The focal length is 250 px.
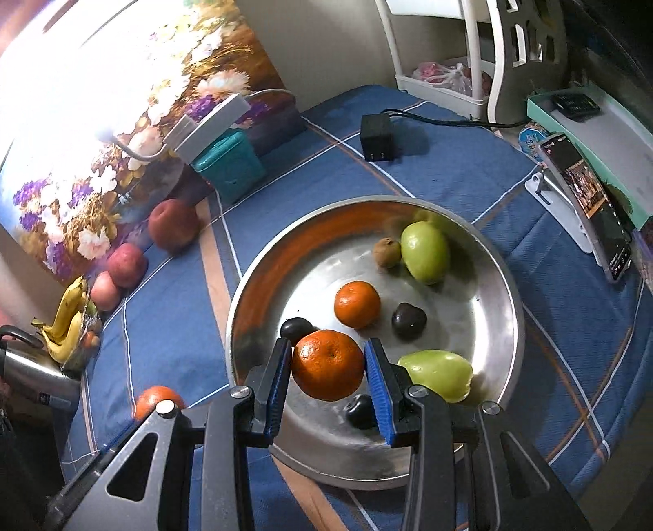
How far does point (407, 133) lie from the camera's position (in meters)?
0.299

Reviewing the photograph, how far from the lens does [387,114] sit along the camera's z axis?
0.272 metres

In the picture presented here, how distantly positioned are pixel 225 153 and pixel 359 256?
219mm

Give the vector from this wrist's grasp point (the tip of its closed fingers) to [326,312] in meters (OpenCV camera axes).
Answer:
(0.000, -0.008, 0.092)

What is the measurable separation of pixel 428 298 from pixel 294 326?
0.372 feet

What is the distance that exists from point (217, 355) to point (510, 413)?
0.274m

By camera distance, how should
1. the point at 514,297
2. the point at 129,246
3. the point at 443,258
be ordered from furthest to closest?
the point at 129,246 > the point at 443,258 > the point at 514,297

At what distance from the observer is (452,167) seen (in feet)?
0.818

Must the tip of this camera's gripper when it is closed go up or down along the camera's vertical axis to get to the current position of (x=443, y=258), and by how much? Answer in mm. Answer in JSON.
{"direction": "up", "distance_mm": 54}

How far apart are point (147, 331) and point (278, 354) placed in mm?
299

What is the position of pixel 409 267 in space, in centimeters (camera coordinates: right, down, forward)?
(6.8, -1.1, 19.4)

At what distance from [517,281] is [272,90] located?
0.389m

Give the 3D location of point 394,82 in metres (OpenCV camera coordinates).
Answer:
(0.159, -0.461, 0.430)

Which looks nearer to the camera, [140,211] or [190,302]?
[190,302]

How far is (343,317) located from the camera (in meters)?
0.189

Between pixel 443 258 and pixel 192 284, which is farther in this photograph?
pixel 192 284

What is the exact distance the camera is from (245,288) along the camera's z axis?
21.9cm

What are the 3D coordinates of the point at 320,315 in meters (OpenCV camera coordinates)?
(-0.005, 0.031, 0.222)

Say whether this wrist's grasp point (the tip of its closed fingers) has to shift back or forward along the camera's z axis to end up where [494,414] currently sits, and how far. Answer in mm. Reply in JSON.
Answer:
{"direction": "back", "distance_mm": 69}

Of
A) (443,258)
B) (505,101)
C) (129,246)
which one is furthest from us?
(129,246)

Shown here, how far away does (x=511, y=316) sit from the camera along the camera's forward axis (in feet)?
0.461

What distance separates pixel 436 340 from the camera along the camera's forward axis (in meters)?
0.181

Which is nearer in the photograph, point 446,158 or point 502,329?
point 502,329

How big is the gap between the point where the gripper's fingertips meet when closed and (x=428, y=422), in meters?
0.074

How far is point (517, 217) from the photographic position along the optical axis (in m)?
0.198

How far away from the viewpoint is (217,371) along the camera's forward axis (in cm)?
22.5

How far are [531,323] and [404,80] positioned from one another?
52.2cm
